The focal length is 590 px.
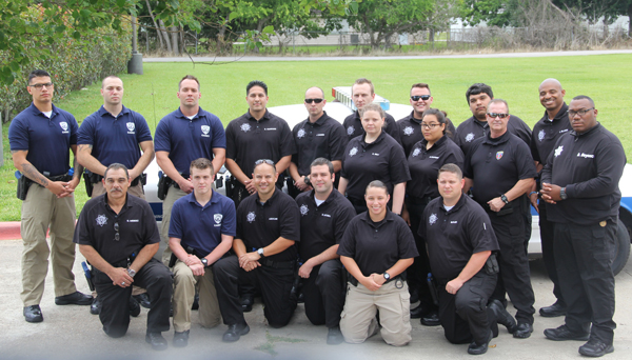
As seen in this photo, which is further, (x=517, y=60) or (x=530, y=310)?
(x=517, y=60)

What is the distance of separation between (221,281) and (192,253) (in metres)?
0.38

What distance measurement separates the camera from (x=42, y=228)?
5.22 metres

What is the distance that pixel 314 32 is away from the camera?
4894cm

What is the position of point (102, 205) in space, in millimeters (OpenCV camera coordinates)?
(-1736, 210, 4785)

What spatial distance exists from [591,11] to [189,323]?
5042cm

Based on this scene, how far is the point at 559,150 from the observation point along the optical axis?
479cm

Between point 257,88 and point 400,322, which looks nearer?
point 400,322

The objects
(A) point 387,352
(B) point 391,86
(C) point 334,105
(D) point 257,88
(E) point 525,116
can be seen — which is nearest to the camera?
(A) point 387,352

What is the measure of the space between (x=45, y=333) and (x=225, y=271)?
5.18 ft

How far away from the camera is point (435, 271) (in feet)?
15.5

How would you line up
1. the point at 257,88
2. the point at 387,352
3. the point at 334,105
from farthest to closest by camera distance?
1. the point at 334,105
2. the point at 257,88
3. the point at 387,352

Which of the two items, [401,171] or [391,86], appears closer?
[401,171]

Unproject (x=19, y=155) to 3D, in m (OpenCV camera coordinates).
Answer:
(-2.59, -0.22, 5.14)

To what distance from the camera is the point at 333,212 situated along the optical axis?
5.07 metres

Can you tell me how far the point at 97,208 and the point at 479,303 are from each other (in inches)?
122

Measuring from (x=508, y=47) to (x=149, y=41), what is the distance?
25.2 meters

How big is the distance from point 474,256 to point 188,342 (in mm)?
2370

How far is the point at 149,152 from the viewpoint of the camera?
5.46 metres

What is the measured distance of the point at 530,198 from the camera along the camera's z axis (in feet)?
16.8

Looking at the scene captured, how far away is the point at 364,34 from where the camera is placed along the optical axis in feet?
171

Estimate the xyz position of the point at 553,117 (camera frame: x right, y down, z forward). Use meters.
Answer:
(2.15, -0.57, 5.33)

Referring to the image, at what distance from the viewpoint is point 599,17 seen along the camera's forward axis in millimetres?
46188
